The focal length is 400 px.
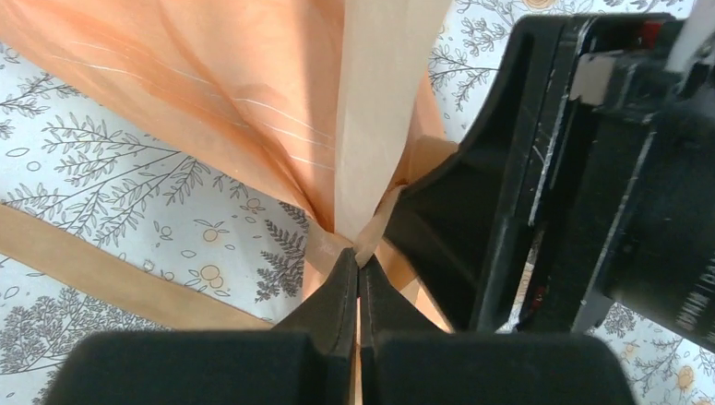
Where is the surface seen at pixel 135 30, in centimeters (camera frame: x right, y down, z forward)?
(-12.9, -10.0, 23.3)

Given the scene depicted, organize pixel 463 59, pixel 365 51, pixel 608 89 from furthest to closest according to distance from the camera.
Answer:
pixel 463 59, pixel 365 51, pixel 608 89

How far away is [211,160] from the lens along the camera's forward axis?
9.61 inches

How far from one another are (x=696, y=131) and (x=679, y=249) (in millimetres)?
28

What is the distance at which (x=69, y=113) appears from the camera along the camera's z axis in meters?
0.24

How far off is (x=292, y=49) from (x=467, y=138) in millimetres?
158

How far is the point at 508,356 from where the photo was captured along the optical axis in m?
0.03

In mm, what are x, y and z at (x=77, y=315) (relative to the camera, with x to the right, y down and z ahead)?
(-168, 67, 238)

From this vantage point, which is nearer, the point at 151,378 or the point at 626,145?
the point at 151,378

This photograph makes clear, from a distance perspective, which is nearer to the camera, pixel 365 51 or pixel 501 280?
pixel 501 280

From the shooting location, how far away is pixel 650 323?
33.2 centimetres

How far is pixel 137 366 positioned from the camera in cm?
3.2

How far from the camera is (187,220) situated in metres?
0.25

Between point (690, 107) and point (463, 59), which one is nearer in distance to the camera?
point (690, 107)

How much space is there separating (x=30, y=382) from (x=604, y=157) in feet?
1.01

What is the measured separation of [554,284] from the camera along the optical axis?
101mm

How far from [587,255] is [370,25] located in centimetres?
10.9

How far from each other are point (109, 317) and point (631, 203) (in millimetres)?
272

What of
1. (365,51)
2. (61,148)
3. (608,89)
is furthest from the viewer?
(61,148)

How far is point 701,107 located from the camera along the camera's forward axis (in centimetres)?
9.0

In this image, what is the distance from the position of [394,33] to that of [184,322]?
0.21 metres

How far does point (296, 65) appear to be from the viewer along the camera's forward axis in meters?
0.24

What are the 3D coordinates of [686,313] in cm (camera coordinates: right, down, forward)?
(7.7, 2.6, 8.9)
